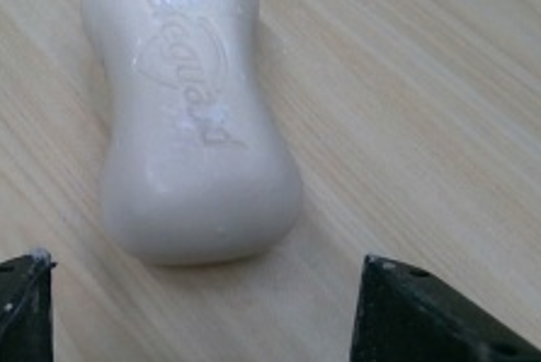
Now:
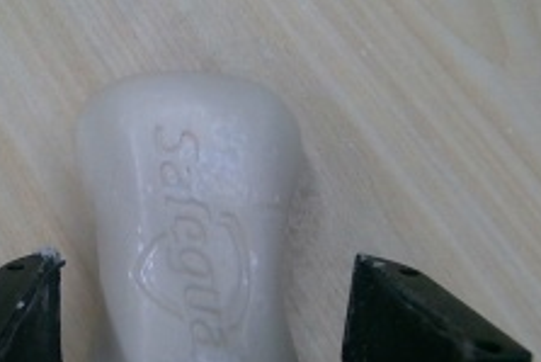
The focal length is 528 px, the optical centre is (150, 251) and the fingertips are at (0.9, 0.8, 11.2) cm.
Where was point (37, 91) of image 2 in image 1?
[46, 4]
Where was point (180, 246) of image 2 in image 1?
[169, 43]
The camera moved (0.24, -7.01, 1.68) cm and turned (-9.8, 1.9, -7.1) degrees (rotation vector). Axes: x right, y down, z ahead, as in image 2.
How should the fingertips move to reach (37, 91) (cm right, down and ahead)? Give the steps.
In image 1: (46, 4)
Lens distortion: small
With the camera's turn undone = (46, 4) rotated by (9.8, -1.9, 7.1) degrees = (57, -133)
Shift in y = -133 - 91 = -224 px
Pixels from centre = -133 - 251 = -384 px
Depth = (focal length * move down - pixels from centre * move ahead) / shift = (528 * (-7.01) - (-384) * 1.68) / (-224) = (-3701.28 - (-645.12)) / (-224) = -3056.16 / (-224) = 13.6 cm
Right of the camera = (x - centre x) * depth / focal length = (37 - 150) * 13.6 / 528 = -2.9 cm
Down from the camera = (y - centre y) * depth / focal length = (91 - 251) * 13.6 / 528 = -4.1 cm
Offset = (right, down, depth) - fingertips = (-2.9, -4.1, 13.6) - (0.9, 0.8, 11.2) = (-3.8, -4.9, 2.4) cm
Between the fingers? no
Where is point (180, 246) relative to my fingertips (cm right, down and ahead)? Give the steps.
In image 1: (169, 43)
Lens distortion: small
With the camera's turn undone = (169, 43) rotated by (9.8, -1.9, 7.1) degrees = (186, -66)
Shift in y = -66 - 246 = -312 px
Pixels from centre = -66 - 251 = -317 px
Depth = (focal length * move down - pixels from centre * move ahead) / shift = (528 * (-7.01) - (-317) * 1.68) / (-312) = (-3701.28 - (-532.56)) / (-312) = -3168.72 / (-312) = 10.2 cm
Right of the camera = (x - centre x) * depth / focal length = (180 - 150) * 10.2 / 528 = 0.6 cm
Down from the camera = (y - centre y) * depth / focal length = (246 - 251) * 10.2 / 528 = -0.1 cm
Offset = (right, down, depth) - fingertips = (0.6, -0.1, 10.2) - (0.9, 0.8, 11.2) = (-0.3, -0.9, -1.0) cm
Between the fingers? maybe
